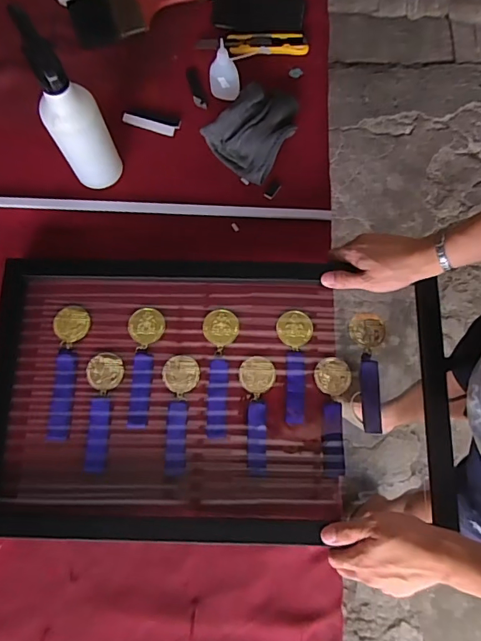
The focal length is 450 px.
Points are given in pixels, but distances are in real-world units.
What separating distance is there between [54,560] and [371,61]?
69.52 inches

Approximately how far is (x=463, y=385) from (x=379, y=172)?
1004mm

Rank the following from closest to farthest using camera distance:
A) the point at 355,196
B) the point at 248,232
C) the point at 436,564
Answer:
the point at 436,564
the point at 248,232
the point at 355,196

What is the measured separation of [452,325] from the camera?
4.458 feet

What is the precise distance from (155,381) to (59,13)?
62.5 centimetres

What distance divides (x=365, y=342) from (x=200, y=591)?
0.373 metres

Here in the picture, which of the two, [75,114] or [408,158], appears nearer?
[75,114]

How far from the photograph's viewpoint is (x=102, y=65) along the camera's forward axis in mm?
705

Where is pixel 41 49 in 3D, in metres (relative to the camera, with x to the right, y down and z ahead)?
(-0.207, -0.285, 0.460)

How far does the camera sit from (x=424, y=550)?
45.8 cm

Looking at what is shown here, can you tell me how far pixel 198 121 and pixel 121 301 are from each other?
319mm

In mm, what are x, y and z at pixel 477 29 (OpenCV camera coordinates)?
(894, -1096, 1620)

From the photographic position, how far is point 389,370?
1340 mm

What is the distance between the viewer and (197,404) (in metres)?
0.715

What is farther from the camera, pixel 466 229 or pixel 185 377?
pixel 185 377

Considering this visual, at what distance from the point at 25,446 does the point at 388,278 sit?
0.579 m

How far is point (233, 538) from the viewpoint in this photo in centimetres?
51.6

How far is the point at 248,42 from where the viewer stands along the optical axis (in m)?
0.704

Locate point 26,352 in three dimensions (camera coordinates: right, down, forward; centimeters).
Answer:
(-34.5, 5.1, 72.7)

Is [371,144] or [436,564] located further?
[371,144]

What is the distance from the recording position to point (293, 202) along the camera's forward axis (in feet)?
2.144

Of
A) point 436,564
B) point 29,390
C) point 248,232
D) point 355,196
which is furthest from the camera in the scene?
point 355,196

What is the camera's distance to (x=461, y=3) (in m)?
1.580
